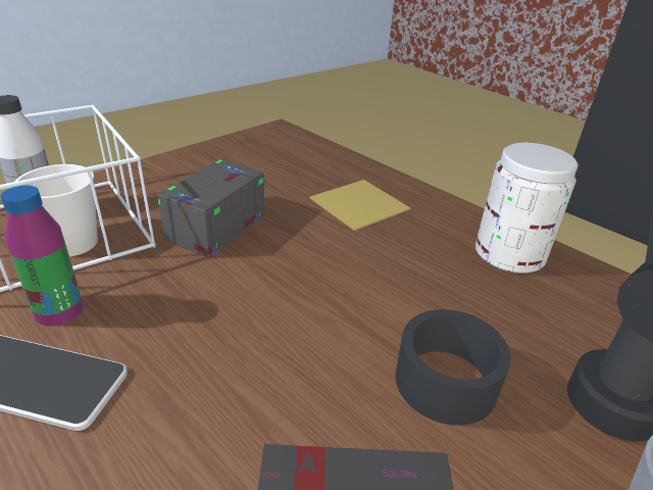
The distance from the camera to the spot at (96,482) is 37.5 centimeters.
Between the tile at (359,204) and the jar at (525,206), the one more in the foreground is the jar.
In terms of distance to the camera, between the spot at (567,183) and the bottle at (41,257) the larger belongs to the spot at (567,183).
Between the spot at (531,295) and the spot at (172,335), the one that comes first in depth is the spot at (172,335).
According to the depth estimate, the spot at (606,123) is 211.4 centimeters from the camera.
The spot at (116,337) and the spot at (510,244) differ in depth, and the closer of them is the spot at (116,337).
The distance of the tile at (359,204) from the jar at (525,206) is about 24.5 centimeters.
